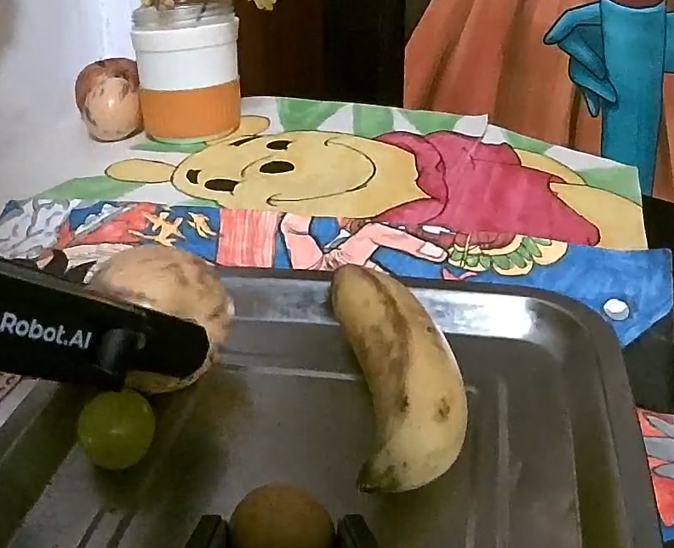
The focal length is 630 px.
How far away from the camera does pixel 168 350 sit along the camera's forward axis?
16.3 cm

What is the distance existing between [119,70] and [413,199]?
300 mm

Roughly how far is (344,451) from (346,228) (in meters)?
0.129

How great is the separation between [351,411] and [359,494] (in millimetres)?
40

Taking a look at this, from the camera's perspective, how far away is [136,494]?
181mm

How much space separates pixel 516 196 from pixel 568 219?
1.46 inches

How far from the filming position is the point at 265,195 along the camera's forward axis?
0.392 metres

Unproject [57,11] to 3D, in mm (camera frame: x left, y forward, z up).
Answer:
(247, 514, 252)

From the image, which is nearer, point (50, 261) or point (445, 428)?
point (445, 428)

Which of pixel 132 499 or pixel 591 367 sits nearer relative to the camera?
pixel 132 499

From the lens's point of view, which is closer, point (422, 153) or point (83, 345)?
point (83, 345)

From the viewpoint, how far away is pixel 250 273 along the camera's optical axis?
0.275 m

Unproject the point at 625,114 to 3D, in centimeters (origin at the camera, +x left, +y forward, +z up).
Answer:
(-31.9, 64.4, 18.6)

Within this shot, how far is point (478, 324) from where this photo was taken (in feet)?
0.817

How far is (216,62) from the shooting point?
18.01 inches

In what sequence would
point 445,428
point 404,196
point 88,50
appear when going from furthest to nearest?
point 88,50
point 404,196
point 445,428

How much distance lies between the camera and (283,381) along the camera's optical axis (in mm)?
232

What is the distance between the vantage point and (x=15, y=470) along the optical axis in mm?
177

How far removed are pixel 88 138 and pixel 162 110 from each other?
0.083m

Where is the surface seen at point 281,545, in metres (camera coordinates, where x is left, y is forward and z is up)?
(0.012, 0.133, -0.060)

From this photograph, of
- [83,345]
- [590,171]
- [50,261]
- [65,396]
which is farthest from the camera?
[590,171]

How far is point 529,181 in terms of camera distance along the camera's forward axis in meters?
0.422

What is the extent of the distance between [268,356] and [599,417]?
12.5cm
